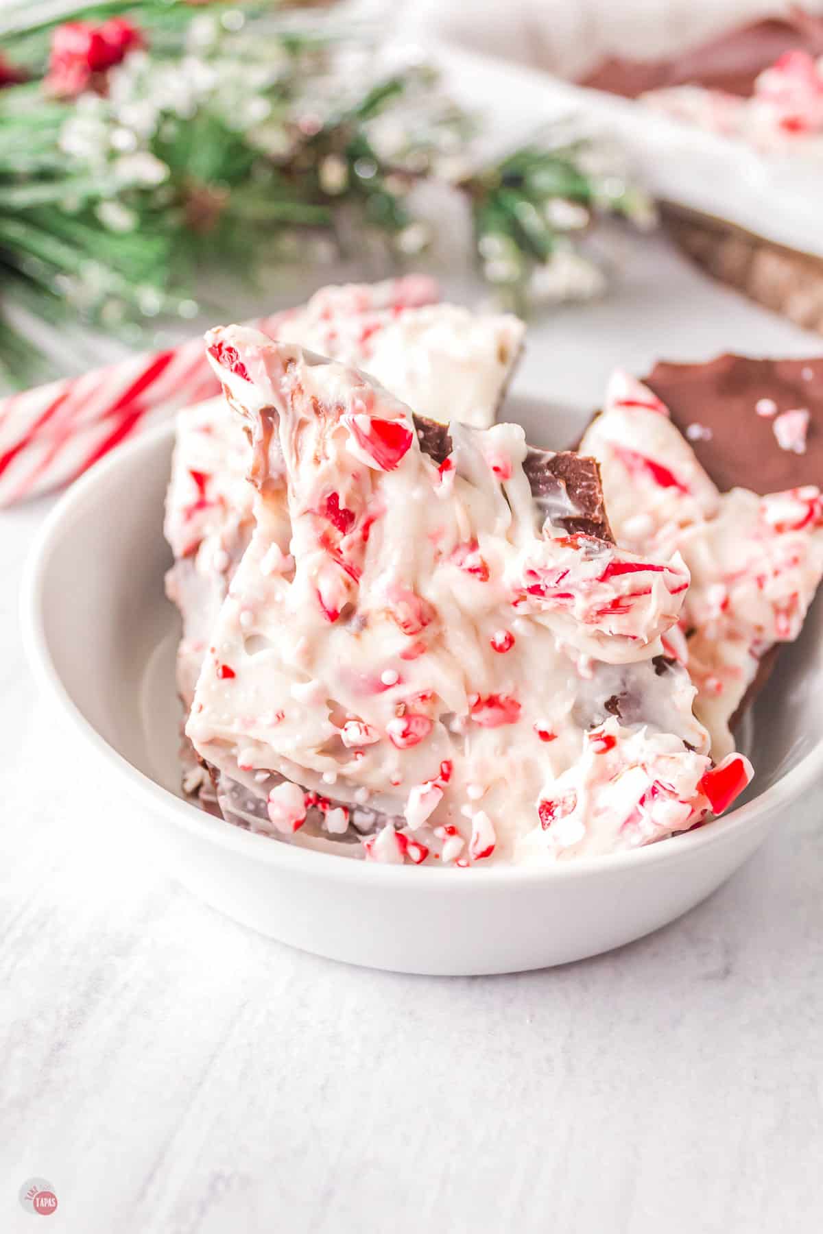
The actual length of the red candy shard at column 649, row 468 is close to 1.4 centimeters.
